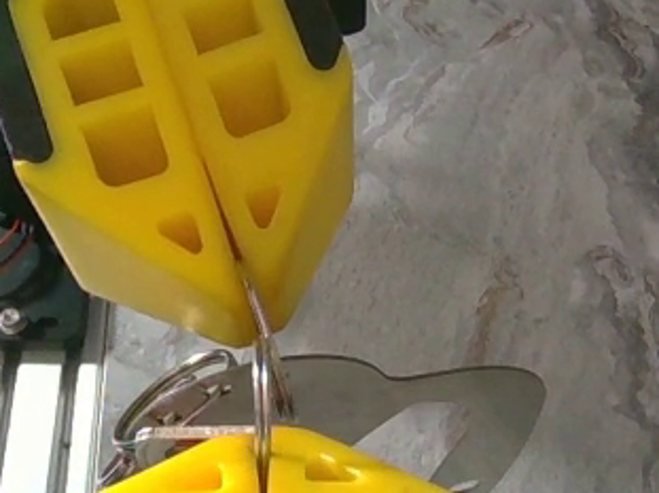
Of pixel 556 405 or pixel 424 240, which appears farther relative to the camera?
pixel 424 240

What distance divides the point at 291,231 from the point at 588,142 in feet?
1.497

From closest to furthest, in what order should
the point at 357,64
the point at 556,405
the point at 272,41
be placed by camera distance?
1. the point at 272,41
2. the point at 556,405
3. the point at 357,64

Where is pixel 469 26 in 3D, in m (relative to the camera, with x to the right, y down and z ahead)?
(0.099, -0.157, 0.587)

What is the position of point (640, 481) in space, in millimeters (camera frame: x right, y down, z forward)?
(144, 108, 411)

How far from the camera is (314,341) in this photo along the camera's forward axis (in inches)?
16.98

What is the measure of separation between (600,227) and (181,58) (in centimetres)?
41.8

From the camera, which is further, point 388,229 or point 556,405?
point 388,229

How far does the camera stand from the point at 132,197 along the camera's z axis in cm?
11.2

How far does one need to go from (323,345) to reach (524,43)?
28.3 cm

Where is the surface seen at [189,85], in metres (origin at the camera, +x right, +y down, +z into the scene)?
(-0.020, -0.023, 0.116)

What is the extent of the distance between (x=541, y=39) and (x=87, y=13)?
0.513 metres

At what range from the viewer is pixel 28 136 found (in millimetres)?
112

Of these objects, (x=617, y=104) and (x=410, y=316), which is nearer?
(x=410, y=316)

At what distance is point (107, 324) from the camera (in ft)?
1.381

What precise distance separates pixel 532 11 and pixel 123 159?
0.542m

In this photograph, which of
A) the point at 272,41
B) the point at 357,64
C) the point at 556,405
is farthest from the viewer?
the point at 357,64

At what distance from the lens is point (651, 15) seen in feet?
2.019

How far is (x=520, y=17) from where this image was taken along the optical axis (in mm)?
598

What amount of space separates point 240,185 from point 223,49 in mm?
21

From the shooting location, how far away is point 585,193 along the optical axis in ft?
1.667

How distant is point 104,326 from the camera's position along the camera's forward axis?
42.0 cm

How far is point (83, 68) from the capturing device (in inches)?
4.57
